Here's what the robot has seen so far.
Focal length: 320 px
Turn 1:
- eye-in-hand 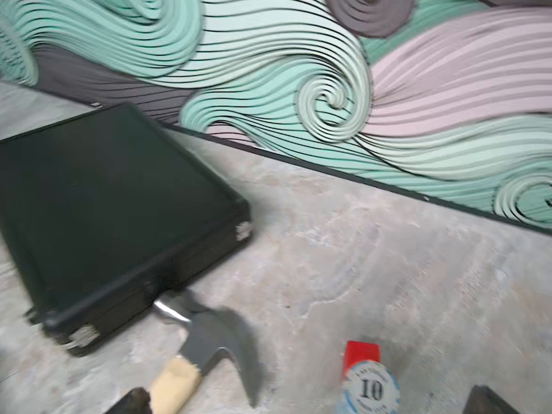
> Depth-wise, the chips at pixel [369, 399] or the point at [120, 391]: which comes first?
chips at pixel [369, 399]
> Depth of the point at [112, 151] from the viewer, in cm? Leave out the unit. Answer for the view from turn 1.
42.7
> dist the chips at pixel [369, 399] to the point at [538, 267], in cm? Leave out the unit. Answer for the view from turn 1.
34.4
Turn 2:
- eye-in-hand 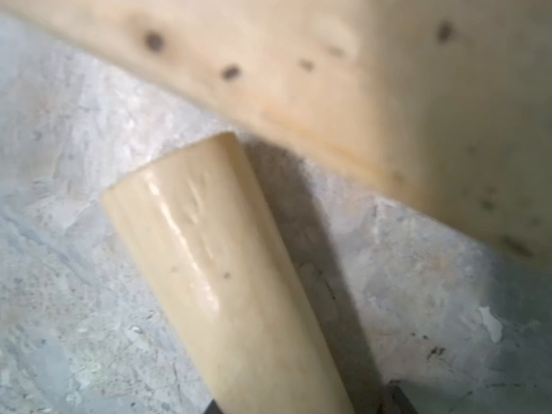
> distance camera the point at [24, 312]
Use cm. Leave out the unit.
10.1
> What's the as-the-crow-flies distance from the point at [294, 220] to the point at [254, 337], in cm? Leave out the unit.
3.0
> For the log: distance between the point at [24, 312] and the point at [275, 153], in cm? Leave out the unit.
8.9
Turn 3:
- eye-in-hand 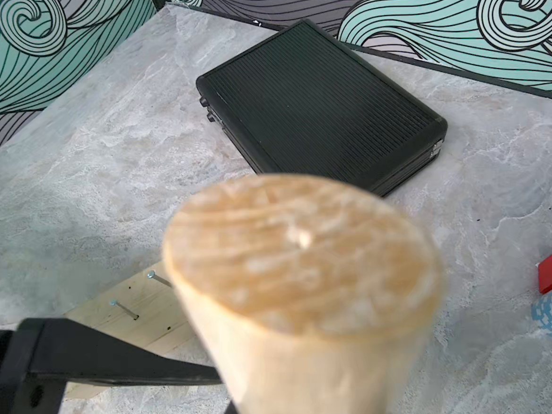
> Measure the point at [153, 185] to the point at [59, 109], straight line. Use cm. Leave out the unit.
27.5
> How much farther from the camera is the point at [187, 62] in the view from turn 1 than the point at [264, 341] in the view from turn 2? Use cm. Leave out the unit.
50.1
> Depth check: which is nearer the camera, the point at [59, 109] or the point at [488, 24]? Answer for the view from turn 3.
point at [488, 24]
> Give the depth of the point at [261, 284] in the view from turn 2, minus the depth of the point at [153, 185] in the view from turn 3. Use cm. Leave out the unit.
-40.3
